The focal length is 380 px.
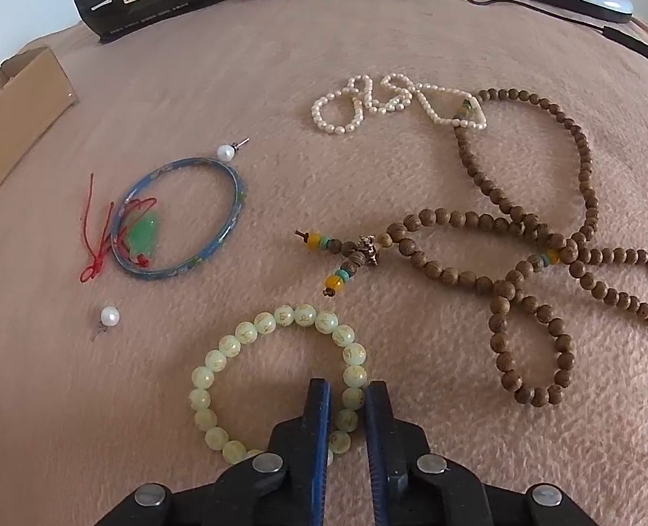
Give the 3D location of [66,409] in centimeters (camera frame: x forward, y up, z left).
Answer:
(12.5, -5.9, 11.1)

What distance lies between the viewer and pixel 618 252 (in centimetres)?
12.4

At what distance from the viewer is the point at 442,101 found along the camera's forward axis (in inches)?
7.44

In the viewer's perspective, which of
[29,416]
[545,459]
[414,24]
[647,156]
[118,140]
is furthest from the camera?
[414,24]

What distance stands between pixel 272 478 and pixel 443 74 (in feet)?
0.745

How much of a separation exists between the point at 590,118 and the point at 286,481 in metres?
0.239

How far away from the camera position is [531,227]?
129 mm

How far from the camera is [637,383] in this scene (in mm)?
101

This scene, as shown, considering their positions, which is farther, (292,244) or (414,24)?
(414,24)

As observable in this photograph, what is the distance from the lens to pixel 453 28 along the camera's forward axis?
0.802 ft

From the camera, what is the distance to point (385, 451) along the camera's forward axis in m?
0.080

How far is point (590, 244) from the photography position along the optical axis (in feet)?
0.436

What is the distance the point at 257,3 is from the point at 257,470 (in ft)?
1.331

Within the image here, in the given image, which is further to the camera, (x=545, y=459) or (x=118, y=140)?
(x=118, y=140)

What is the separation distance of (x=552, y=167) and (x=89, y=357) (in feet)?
0.751

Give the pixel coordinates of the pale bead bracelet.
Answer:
(276, 381)

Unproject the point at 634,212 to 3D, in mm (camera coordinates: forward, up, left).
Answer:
(138, 28, -149)

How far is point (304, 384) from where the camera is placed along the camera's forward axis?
0.122 meters
